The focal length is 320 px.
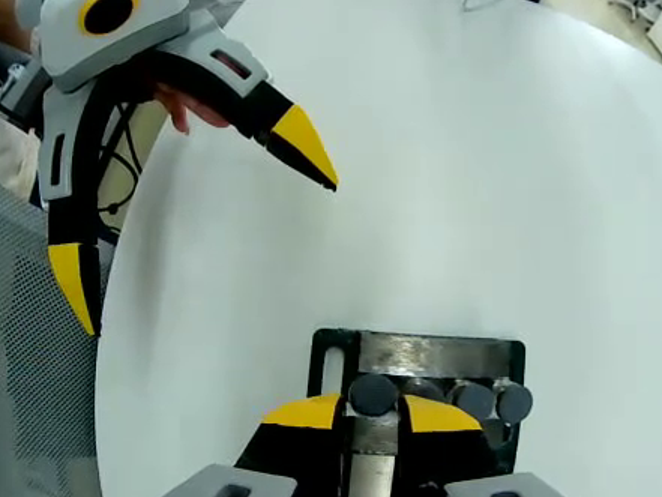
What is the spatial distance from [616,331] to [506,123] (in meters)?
0.204

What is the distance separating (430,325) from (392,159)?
12.4cm

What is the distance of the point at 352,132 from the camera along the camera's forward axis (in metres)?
0.243

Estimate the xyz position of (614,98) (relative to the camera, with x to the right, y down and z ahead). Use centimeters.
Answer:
(35.5, -19.4, 24.8)

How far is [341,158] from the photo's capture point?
0.236 meters

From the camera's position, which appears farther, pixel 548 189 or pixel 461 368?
pixel 548 189

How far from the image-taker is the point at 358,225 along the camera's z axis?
21.6 cm

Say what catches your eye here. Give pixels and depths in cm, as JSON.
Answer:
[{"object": "dark rubber stopper", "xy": [374, 394], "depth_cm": 11.9}]

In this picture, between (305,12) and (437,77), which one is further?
(305,12)

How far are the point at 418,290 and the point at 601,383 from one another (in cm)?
16.9

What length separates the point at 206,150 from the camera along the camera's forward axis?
25.0 cm

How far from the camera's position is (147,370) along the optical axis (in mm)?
195

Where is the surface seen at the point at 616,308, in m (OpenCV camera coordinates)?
(0.226, 0.050, 0.175)

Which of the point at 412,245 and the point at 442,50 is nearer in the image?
the point at 412,245

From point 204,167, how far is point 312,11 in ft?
0.829

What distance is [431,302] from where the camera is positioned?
0.195 metres

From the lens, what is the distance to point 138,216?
0.773ft

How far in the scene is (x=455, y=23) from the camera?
29.6 centimetres
